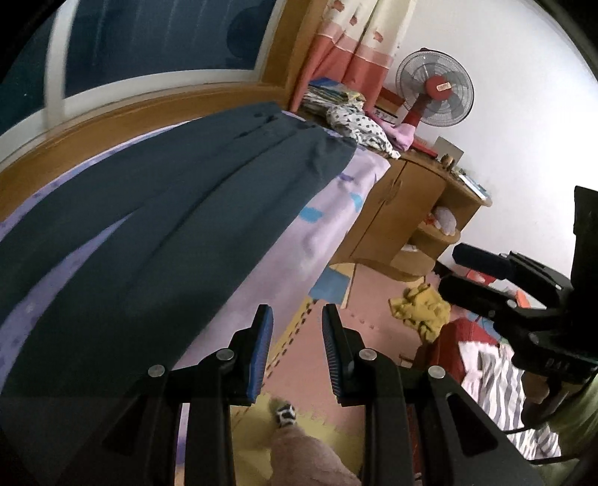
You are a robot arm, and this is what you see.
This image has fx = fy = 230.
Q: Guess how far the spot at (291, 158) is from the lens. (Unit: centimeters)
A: 38.5
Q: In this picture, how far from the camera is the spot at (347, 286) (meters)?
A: 1.234
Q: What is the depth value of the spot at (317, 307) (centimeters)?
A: 111.5
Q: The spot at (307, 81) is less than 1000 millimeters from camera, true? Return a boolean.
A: true
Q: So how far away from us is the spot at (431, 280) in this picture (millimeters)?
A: 1457
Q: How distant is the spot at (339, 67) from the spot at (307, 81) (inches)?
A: 9.2
